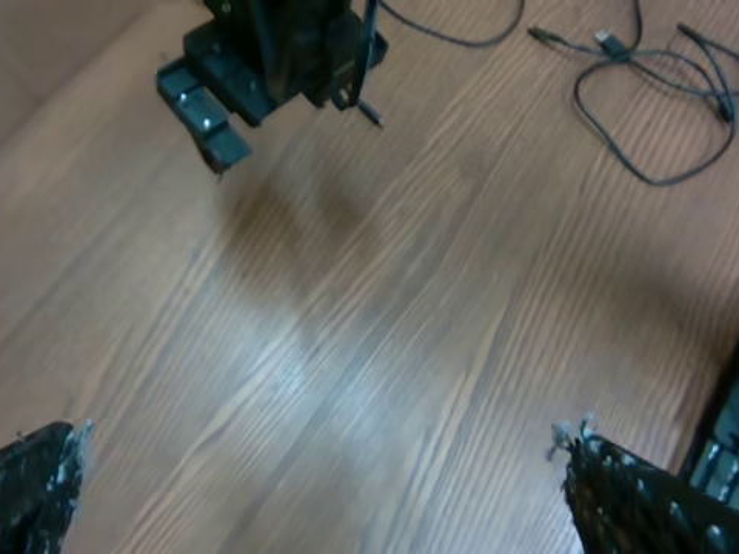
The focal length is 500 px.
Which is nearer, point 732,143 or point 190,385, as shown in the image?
point 190,385

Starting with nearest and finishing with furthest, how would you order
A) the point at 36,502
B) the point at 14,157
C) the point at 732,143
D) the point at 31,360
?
the point at 36,502
the point at 31,360
the point at 14,157
the point at 732,143

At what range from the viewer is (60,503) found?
0.278 feet

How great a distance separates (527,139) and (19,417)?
1.916ft

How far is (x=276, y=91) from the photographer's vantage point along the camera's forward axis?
0.915 ft

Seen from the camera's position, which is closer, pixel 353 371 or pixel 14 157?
pixel 353 371

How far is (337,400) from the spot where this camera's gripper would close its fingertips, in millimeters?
375

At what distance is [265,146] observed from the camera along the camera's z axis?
53.8cm

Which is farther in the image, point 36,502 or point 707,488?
point 707,488

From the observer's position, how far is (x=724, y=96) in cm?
60.2

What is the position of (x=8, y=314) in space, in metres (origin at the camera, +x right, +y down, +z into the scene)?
(-0.351, 0.037, 0.458)

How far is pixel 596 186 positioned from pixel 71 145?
57.1cm

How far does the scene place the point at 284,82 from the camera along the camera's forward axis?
0.28 metres

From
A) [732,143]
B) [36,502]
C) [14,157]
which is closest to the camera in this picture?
[36,502]

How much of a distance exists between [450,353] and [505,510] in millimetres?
143

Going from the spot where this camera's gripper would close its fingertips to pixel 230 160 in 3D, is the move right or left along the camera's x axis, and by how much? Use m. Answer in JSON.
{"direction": "left", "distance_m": 0.074}

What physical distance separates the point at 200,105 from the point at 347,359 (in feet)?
0.88

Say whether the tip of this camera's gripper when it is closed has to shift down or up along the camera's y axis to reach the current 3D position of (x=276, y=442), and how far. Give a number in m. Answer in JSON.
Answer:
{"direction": "down", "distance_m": 0.115}

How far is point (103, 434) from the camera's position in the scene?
0.43 metres

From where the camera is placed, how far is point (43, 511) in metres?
0.08

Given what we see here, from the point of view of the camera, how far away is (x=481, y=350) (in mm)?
488

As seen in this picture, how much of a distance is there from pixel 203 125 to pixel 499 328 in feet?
1.10

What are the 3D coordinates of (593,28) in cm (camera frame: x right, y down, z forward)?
(27.1, -30.2, 62.7)

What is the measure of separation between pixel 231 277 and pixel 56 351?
0.586ft

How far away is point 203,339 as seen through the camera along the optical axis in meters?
0.47

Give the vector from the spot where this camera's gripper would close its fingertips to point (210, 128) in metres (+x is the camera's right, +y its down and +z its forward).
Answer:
(-0.085, -0.120, 0.190)

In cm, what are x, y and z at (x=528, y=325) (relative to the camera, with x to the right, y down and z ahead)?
(15.4, 4.7, 50.0)
